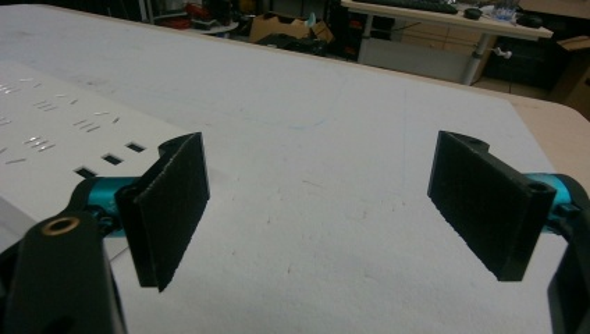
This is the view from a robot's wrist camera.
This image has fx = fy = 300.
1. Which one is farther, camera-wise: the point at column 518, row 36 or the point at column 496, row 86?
the point at column 496, row 86
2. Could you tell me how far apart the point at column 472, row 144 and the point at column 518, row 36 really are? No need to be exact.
about 139 centimeters
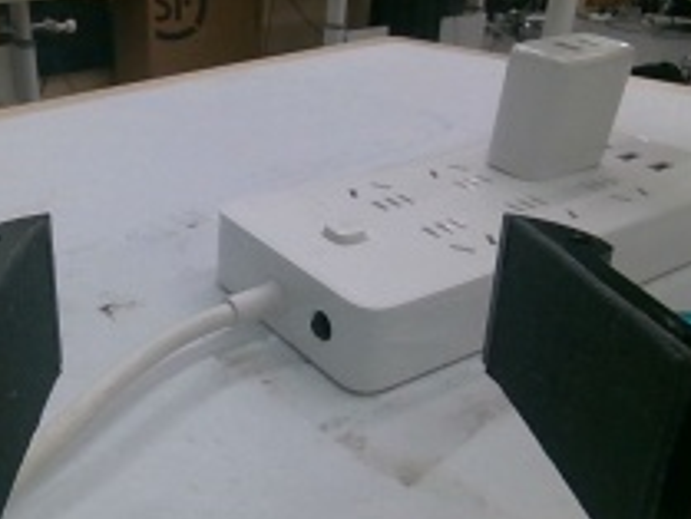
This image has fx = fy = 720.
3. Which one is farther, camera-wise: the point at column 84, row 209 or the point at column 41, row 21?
the point at column 41, row 21
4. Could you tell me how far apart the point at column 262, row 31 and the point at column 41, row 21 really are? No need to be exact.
about 125 centimeters
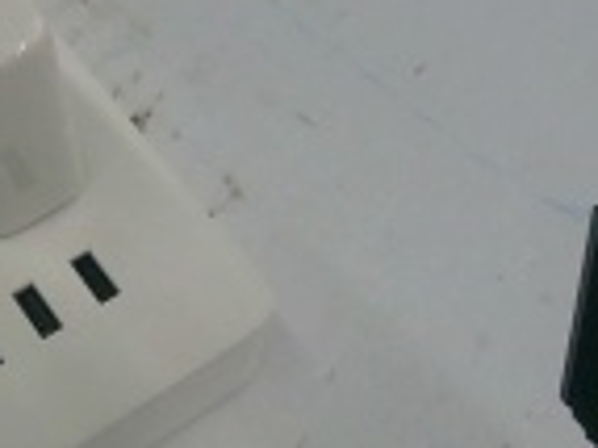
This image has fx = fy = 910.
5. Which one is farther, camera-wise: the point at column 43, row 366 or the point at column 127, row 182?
the point at column 127, row 182
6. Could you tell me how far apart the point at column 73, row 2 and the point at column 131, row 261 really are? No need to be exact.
about 11 centimeters
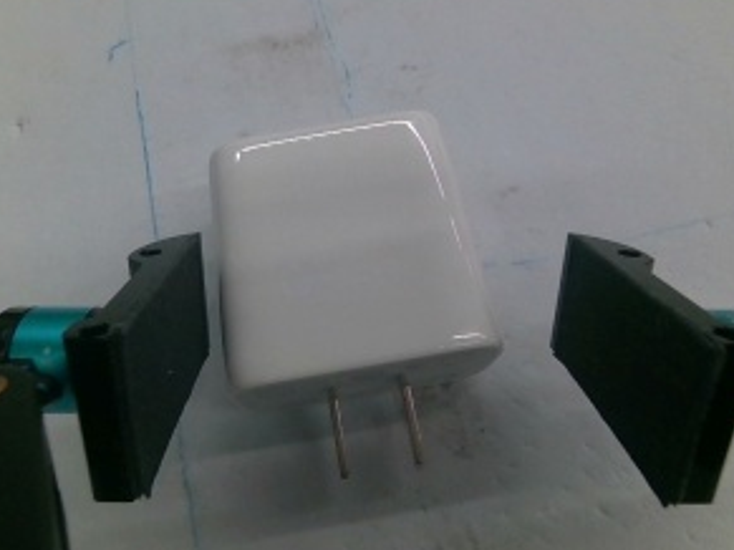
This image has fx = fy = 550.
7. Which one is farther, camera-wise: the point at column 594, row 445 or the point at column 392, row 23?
the point at column 392, row 23
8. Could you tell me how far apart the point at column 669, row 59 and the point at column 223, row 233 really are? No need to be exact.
about 13 centimeters
